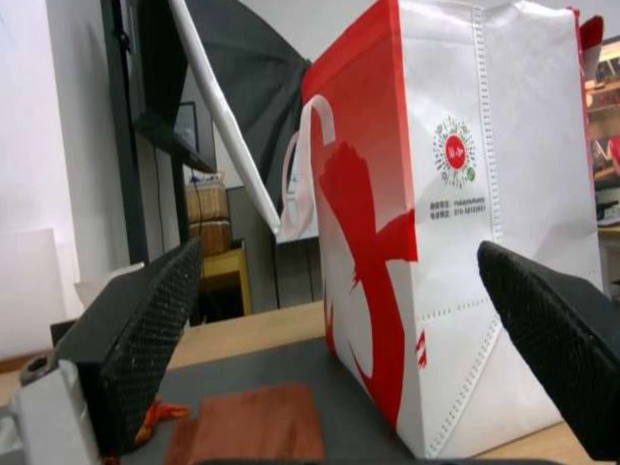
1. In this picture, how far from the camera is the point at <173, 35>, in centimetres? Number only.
112.8
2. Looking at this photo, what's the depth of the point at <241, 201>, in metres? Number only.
2.807
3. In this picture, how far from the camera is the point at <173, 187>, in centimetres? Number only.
132.8
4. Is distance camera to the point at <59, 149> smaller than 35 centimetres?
no
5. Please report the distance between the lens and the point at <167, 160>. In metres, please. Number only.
1.311
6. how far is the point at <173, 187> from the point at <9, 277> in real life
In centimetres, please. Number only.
61.7
